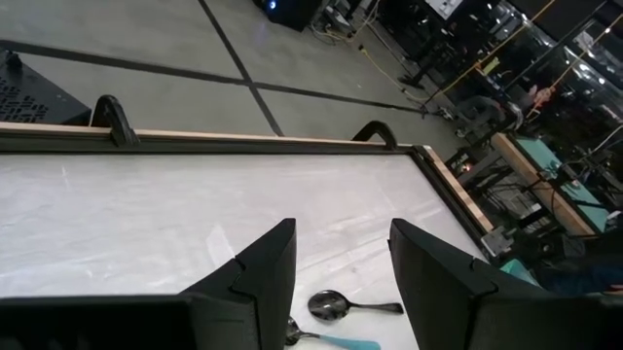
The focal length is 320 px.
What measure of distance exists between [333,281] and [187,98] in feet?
5.53

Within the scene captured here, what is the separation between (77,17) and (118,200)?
2.00 m

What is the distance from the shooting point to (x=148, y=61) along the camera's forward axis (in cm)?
181.8

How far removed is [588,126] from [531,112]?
571 millimetres

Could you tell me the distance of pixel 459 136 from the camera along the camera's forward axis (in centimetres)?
452.3

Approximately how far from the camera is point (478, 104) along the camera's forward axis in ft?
13.54

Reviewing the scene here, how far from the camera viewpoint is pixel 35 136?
317 millimetres

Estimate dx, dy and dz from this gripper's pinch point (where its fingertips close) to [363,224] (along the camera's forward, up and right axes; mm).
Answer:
(449, -62, 76)

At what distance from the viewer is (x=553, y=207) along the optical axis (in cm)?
172.0

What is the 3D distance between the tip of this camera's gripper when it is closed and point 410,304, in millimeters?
32

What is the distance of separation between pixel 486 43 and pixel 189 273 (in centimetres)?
442.8

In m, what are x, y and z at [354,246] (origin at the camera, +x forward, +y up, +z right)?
(0.507, -0.110, 0.064)

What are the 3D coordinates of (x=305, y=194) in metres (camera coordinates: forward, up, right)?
(0.517, -0.028, -0.016)

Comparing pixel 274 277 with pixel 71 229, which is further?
pixel 71 229

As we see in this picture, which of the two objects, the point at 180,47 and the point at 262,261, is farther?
the point at 180,47

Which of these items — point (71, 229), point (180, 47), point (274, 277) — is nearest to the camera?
point (274, 277)

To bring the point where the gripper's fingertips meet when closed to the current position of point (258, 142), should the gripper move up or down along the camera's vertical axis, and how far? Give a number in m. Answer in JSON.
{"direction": "up", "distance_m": 0.077}

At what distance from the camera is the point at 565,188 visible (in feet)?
6.10

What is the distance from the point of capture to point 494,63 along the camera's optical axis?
3774 mm

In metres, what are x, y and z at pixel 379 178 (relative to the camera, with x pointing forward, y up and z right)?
(0.690, -0.001, 0.141)

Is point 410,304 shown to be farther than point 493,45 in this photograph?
No

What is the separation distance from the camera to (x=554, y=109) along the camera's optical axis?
3.63 metres

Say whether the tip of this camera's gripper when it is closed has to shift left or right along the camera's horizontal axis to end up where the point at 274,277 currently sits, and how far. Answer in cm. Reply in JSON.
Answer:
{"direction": "left", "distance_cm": 1.9}

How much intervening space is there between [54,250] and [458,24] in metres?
4.66

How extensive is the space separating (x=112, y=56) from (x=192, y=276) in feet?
5.99

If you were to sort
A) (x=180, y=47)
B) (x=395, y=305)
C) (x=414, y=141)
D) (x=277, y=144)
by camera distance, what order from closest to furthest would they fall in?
1. (x=395, y=305)
2. (x=277, y=144)
3. (x=180, y=47)
4. (x=414, y=141)

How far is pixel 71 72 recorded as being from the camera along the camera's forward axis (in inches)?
57.69
